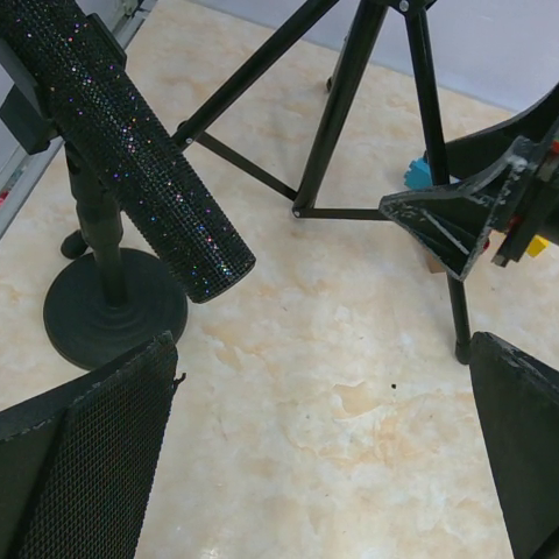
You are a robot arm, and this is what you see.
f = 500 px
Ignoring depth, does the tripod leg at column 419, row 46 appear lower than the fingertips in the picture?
No.
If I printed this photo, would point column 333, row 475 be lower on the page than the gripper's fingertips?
Yes.
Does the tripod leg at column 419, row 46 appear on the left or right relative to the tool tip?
Right, that's it.
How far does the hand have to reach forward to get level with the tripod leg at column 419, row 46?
19.5 centimetres ahead.
